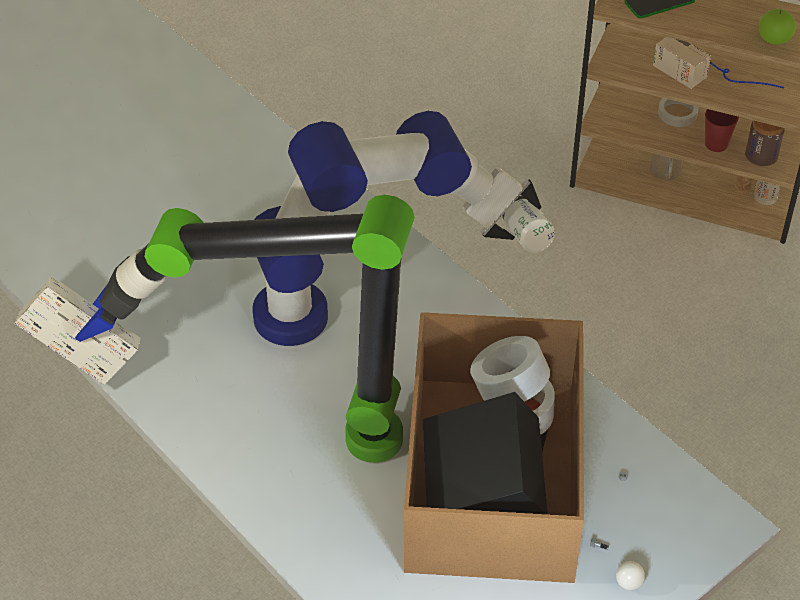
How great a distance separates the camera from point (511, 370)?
2614 millimetres

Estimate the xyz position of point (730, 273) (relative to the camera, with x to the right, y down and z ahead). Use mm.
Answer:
(825, -66, 4083)

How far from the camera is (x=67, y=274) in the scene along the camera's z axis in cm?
290.6

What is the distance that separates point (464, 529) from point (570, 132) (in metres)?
2.21

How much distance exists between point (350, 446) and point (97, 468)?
1.23 m

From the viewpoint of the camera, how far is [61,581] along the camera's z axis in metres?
3.50

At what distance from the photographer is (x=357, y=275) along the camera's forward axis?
2.90 meters

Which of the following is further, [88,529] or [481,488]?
[88,529]

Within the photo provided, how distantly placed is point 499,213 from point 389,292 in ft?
1.76

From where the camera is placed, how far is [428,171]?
8.861 ft

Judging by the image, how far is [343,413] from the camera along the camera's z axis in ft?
8.86

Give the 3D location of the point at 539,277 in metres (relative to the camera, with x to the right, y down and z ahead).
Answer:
(0.347, -0.056, 4.075)

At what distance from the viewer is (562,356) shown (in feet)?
8.75

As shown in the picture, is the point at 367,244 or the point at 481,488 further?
the point at 481,488

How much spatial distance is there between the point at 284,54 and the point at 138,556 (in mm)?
1685

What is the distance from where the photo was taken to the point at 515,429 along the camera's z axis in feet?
7.98

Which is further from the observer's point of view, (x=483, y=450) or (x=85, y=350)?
(x=85, y=350)
